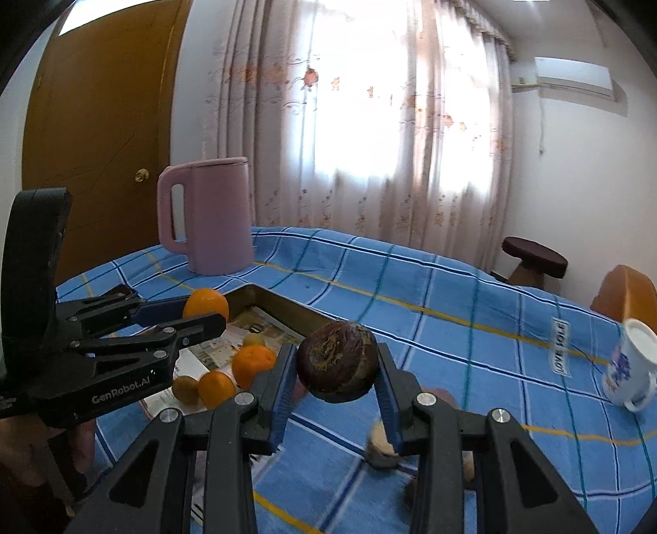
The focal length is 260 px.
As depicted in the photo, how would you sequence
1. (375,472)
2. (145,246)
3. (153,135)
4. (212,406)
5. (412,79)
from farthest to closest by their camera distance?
(412,79) → (145,246) → (153,135) → (212,406) → (375,472)

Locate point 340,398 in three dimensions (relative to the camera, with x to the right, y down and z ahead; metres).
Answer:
(0.005, 0.054, 0.096)

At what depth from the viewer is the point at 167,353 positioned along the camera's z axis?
10.3 centimetres

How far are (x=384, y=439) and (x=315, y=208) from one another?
1107 millimetres

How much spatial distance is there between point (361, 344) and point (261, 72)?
117.1cm

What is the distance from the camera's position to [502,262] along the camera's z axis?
6.584ft

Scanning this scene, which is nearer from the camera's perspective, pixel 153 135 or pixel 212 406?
pixel 212 406

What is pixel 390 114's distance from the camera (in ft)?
3.873

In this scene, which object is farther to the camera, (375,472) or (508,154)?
(508,154)

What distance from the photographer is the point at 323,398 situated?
0.099 m

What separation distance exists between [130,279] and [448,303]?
0.564 meters

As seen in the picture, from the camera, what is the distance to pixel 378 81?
1.054 metres

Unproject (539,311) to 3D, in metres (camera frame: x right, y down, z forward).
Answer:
(0.312, 0.059, 0.278)

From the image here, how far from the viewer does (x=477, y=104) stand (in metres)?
1.414

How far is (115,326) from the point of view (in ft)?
0.440

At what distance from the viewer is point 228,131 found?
0.855 metres

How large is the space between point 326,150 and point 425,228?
32.86 inches

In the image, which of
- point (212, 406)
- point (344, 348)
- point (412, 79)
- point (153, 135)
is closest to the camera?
point (344, 348)

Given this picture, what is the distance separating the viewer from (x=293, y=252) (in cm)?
48.9

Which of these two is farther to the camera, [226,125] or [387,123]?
[387,123]

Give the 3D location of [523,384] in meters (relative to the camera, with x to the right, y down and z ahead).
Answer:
(0.226, 0.132, 0.209)

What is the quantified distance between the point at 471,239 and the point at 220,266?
1.956 metres

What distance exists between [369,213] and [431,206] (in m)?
0.494
